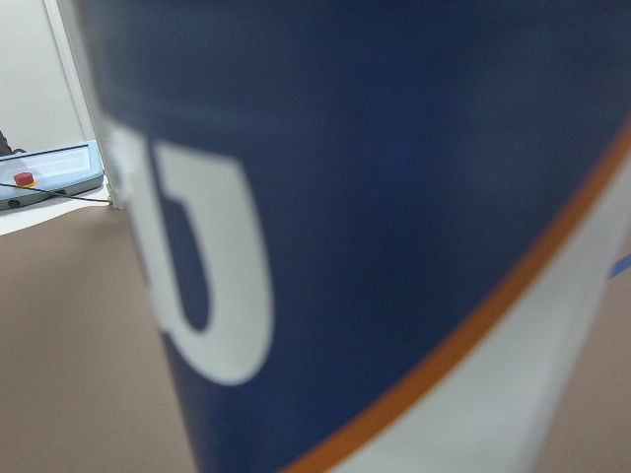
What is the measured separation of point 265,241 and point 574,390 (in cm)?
23.4

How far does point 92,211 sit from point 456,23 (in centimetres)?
49.6

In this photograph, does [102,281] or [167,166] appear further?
[102,281]

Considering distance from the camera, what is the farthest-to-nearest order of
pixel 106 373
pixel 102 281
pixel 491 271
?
1. pixel 102 281
2. pixel 106 373
3. pixel 491 271

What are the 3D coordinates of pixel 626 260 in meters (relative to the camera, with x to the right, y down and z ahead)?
(0.258, 0.018, 0.379)

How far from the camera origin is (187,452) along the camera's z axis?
0.250 m

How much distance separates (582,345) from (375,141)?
0.255 m

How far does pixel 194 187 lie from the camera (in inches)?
5.89

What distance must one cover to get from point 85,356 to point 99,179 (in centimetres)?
61.4

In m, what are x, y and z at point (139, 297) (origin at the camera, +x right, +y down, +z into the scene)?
(-0.144, 0.048, 0.375)

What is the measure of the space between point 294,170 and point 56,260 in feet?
1.282

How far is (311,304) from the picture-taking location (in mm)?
108

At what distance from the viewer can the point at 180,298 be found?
0.598ft

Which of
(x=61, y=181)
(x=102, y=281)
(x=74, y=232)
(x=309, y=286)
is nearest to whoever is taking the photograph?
(x=309, y=286)

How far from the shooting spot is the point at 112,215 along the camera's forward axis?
1.670 ft

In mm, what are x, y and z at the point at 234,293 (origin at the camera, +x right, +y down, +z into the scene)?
(-27, 18, 152)

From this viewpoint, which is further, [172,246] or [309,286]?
[172,246]

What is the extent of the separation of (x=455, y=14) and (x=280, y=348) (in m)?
0.108

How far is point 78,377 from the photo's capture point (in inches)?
11.89

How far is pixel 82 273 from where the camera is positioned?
0.411m

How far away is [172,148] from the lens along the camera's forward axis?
0.152m

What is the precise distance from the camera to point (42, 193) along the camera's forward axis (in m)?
0.792

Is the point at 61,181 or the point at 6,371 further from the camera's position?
the point at 61,181
